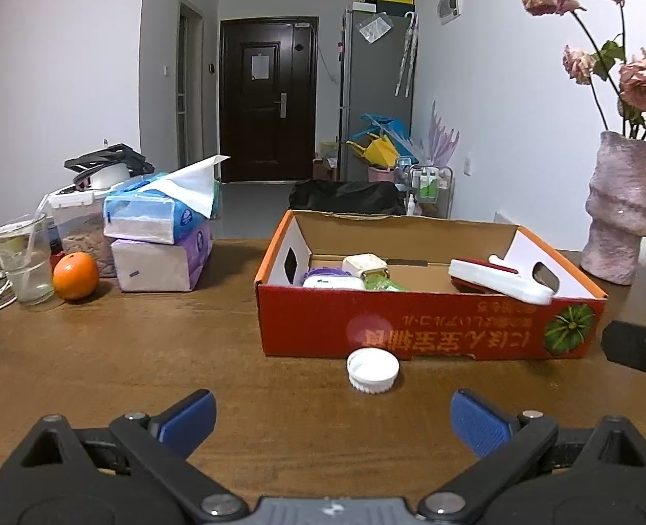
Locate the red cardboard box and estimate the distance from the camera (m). (x=429, y=323), 0.30 m
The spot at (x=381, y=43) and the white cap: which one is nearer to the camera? the white cap
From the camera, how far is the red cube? can't see any red cube
